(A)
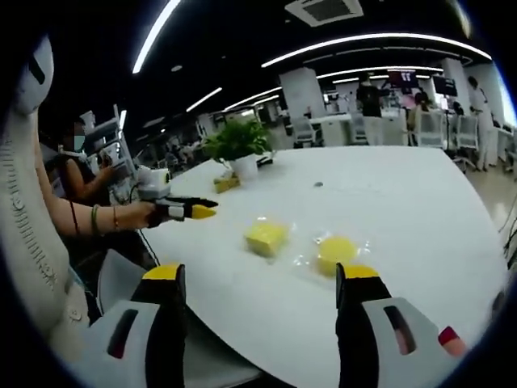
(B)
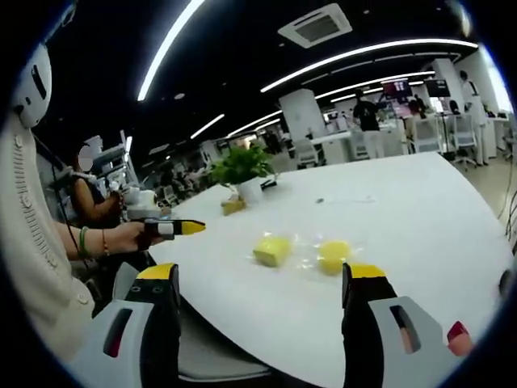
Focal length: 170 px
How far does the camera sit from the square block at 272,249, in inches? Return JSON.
{"estimate_in": 16.6}
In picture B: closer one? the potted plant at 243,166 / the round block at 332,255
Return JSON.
{"estimate": "round block"}
